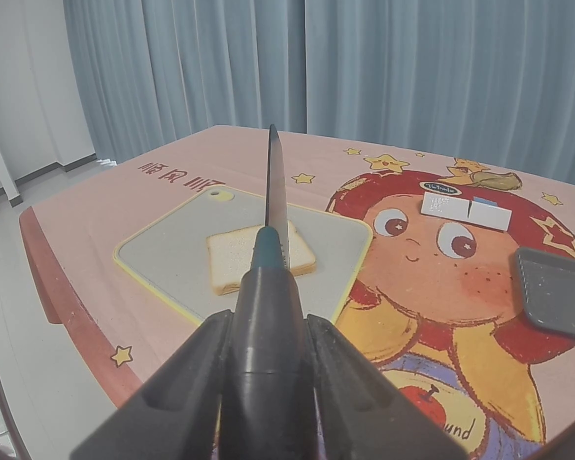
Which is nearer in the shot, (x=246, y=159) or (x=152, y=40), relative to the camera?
(x=246, y=159)

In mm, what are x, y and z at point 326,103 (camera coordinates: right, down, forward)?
(174, -528, 994)

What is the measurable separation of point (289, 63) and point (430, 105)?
1.977 feet

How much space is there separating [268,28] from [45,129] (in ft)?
10.86

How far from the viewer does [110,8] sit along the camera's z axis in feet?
4.15

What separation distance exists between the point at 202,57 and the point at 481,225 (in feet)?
4.88

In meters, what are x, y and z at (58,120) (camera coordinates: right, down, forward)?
(-2.793, -1.229, 2.216)

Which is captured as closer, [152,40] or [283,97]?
[283,97]

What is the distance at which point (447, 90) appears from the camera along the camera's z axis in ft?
2.46

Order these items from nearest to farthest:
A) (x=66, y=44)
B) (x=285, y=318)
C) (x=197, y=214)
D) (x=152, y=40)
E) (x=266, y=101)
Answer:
(x=285, y=318)
(x=197, y=214)
(x=266, y=101)
(x=152, y=40)
(x=66, y=44)

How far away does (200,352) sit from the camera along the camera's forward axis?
71mm

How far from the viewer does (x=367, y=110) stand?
3.082ft

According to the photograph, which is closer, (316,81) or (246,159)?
(246,159)

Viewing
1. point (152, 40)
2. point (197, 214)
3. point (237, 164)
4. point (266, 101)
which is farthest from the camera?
point (152, 40)

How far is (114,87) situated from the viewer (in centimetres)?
174.3

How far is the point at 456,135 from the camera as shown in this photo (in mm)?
820

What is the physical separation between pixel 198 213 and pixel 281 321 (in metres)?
0.29

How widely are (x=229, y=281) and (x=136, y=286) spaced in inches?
3.97

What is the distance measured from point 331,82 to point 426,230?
888mm

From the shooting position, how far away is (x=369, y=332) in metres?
0.20

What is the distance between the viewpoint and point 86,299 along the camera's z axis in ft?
0.71

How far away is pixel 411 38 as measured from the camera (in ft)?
2.29

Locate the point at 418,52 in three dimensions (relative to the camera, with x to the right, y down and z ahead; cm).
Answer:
(48.2, -61.1, 71.8)
